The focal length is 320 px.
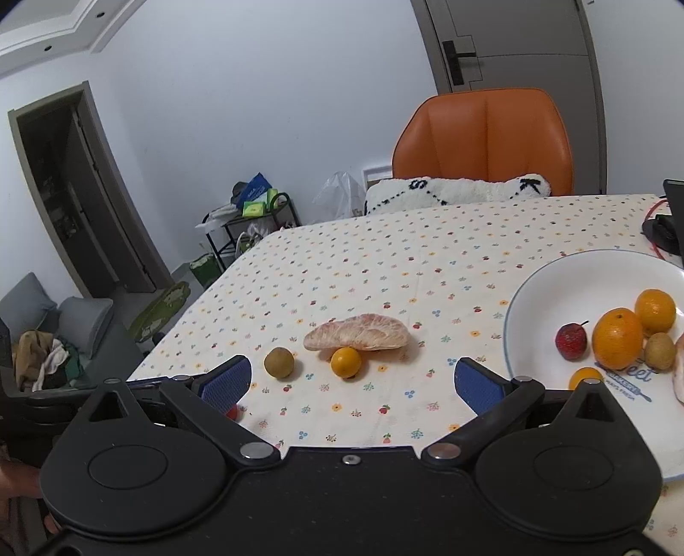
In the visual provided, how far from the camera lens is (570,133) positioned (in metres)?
1.222

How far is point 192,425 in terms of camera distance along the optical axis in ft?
0.213

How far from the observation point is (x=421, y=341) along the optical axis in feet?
0.855

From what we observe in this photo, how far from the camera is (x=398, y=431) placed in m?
0.197

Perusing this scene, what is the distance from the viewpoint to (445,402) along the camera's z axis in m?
0.206

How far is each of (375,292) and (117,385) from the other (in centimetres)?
28.4

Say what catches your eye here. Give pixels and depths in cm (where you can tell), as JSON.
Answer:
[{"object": "red fruit", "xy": [571, 341], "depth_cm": 18.1}, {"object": "kiwi", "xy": [659, 351]}, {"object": "white plate", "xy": [556, 282], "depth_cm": 22.1}]

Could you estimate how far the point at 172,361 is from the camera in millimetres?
335

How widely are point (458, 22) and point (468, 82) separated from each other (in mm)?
324

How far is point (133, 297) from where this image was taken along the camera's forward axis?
2.694 m

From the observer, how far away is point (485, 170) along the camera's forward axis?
2.378 ft

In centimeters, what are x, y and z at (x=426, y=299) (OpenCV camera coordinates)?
(7.2, 1.6, 30.5)

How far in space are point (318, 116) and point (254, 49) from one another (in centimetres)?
59.5

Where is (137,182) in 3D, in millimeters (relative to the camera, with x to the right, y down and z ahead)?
(-1810, -847, 2165)

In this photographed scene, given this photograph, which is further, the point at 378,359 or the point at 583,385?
the point at 378,359

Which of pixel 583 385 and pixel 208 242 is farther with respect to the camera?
pixel 208 242

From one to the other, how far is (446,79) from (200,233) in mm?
1754

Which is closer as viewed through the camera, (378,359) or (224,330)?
(378,359)
